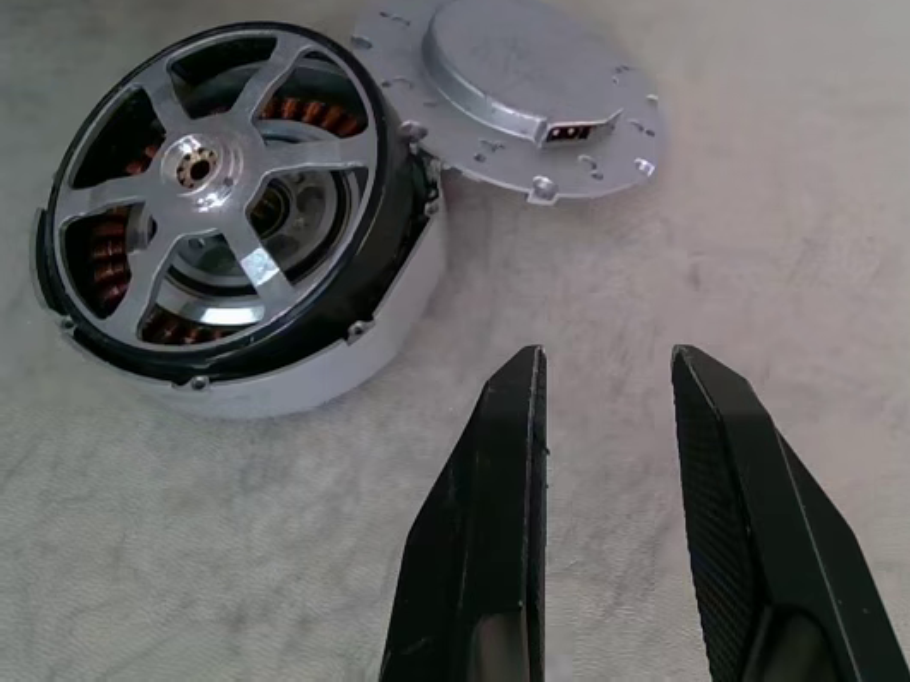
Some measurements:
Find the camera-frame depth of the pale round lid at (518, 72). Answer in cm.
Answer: About 17.8 cm
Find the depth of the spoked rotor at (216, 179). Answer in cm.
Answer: About 13.9 cm
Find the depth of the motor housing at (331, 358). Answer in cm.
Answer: About 14.0 cm
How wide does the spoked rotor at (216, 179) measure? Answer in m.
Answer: About 0.079 m
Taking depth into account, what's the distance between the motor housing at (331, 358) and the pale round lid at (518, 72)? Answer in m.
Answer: About 0.088 m
